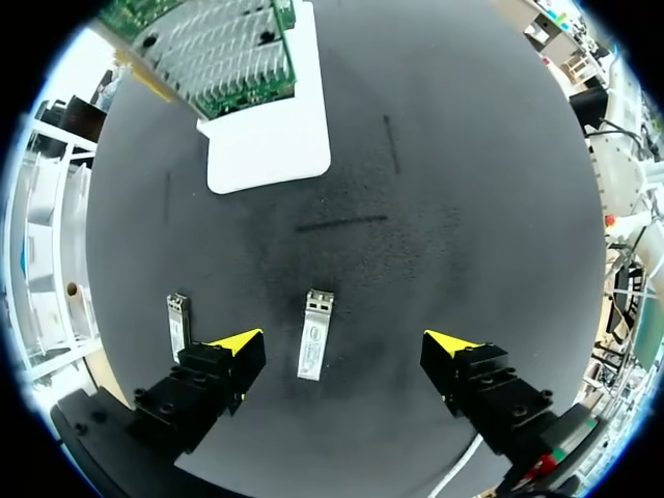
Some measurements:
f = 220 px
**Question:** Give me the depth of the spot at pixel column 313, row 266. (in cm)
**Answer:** 12.4

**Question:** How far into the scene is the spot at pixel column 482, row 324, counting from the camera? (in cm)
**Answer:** 12.6

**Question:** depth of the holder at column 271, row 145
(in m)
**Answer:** 0.118

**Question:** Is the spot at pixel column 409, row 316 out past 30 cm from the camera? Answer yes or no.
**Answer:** no

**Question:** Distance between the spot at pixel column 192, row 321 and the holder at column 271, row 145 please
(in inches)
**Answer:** 5.2

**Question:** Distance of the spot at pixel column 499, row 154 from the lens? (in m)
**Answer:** 0.124

